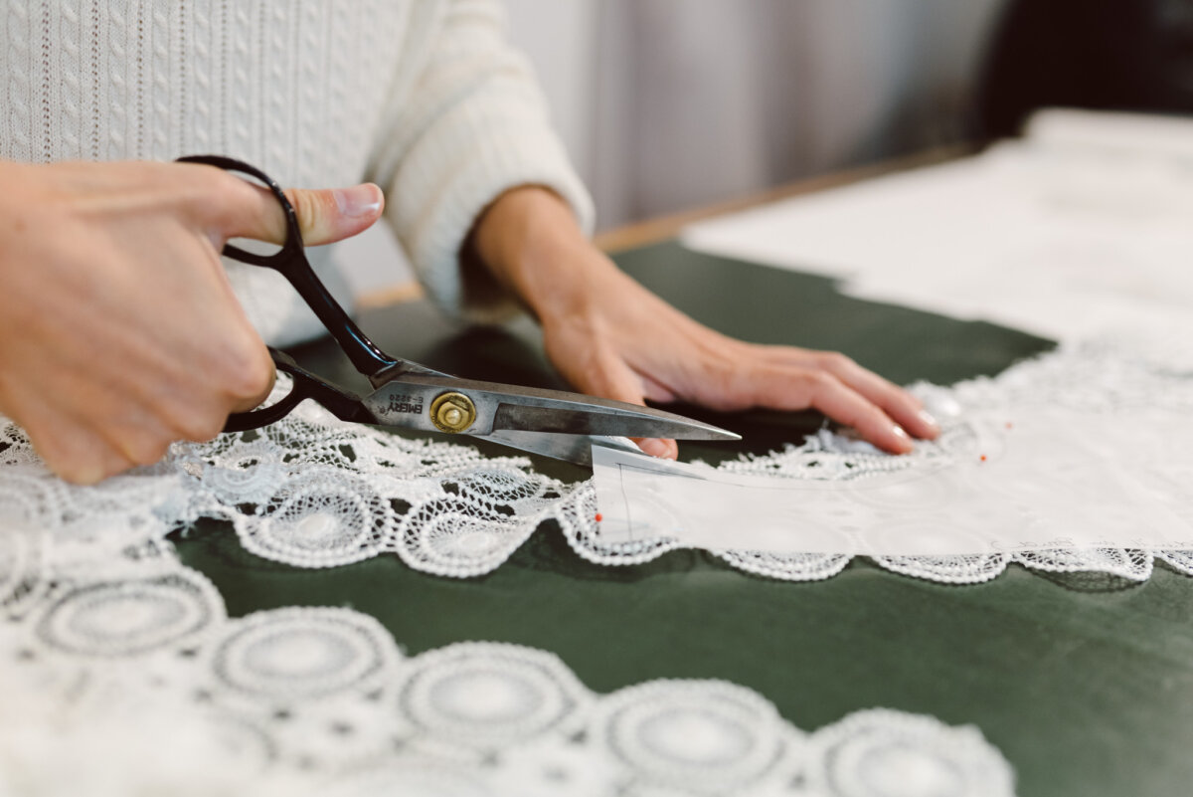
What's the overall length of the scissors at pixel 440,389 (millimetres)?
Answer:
Roughly 218 millimetres.
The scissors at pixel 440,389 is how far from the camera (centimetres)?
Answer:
Roughly 50.6 centimetres.
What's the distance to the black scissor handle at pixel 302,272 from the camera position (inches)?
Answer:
Roughly 19.6 inches.
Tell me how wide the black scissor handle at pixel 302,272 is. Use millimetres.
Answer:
Roughly 34 millimetres.
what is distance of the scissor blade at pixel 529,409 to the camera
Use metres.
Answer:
Roughly 0.513 metres.
